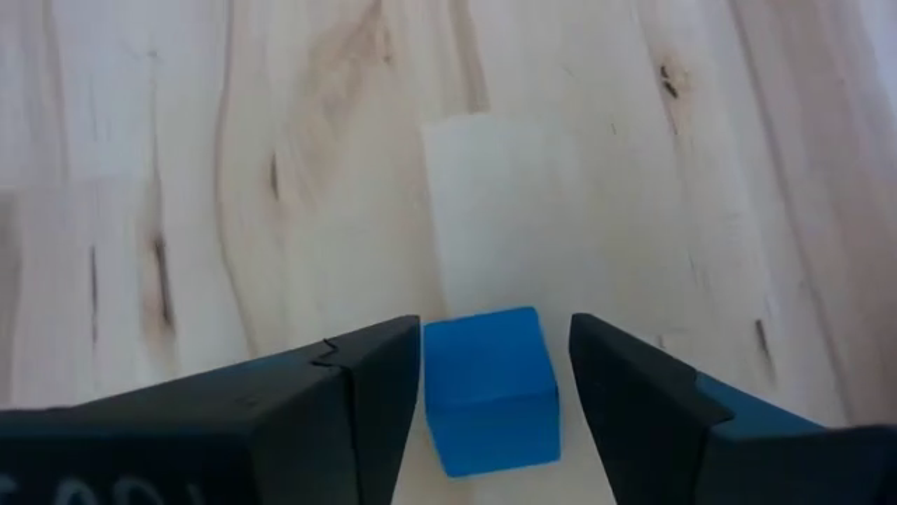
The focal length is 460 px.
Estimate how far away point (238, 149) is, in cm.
13.5
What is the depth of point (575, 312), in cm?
12.2
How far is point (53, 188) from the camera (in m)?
0.136
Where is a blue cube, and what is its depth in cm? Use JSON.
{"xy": [491, 386], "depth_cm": 10.2}
